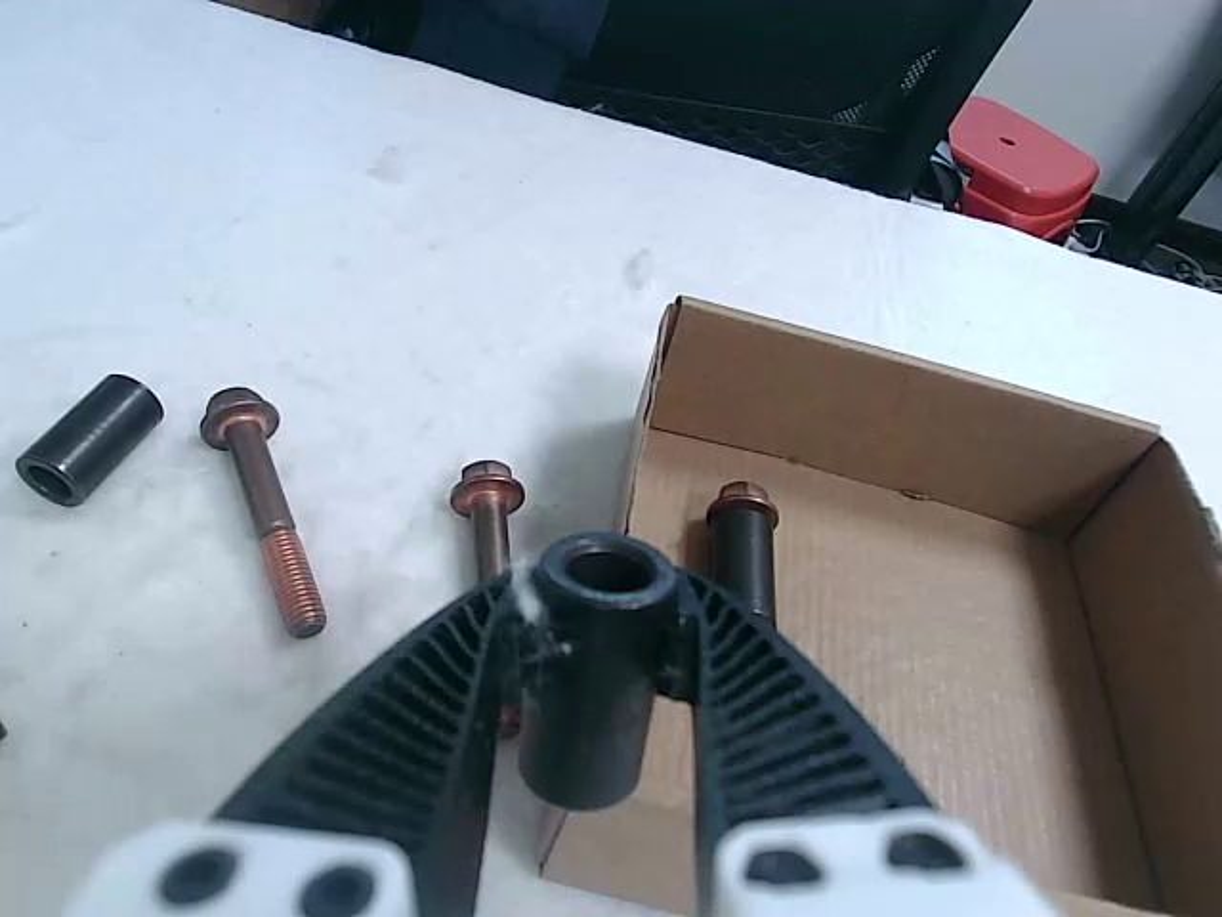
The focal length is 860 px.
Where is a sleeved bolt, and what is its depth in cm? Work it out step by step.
Position in the image: (745, 545)
Endpoints: (708, 553), (773, 555)
Apparent size = √((773 - 708)² + (555 - 553)²) = 65 px
Physical size ≈ 2.2 cm
Distance from the camera = focal length · physical size / apparent size = 860 · 2.2 / 65 = 29.1 cm
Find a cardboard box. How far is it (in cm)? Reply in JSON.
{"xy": [898, 409], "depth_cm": 32.1}
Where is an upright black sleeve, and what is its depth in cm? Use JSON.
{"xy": [596, 717], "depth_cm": 12.7}
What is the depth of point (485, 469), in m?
0.285
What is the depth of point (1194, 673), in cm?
27.1
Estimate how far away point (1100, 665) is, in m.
0.315
